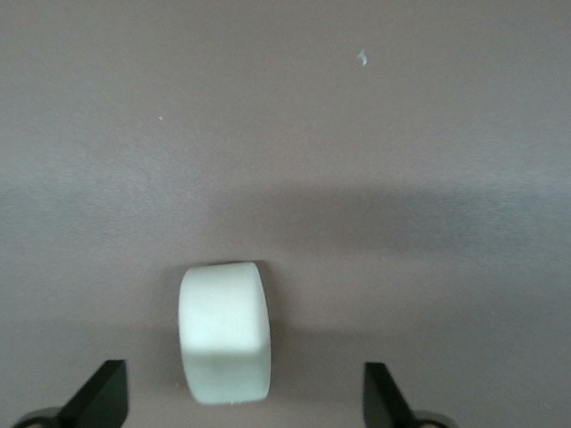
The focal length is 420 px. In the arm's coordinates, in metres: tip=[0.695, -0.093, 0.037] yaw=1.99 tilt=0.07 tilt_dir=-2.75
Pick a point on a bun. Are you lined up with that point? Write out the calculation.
Bun: at (225, 333)
Spot straight below the gripper: (245, 383)
Gap right in the image ≈ -0.008 m
Gap up in the image ≈ 0.021 m
Image right, in the arm's axes = (cos(yaw), sin(yaw)) = (cos(1.99), sin(1.99)) = (-0.407, 0.913)
Image up, in the arm's axes = (-sin(yaw), cos(yaw)) = (-0.913, -0.407)
Move = gap right · image right + gap up · image up = -0.008 · (-0.407, 0.913) + 0.021 · (-0.913, -0.407) = (-0.016, -0.016) m
Target = tip + move = (0.695, -0.093) + (-0.016, -0.016) = (0.679, -0.109) m
Distance to move = √((-0.016)² + (-0.016)²) = 0.023 m
Lined up (within 0.02 m)? 0.023 ≥ 0.02, so no
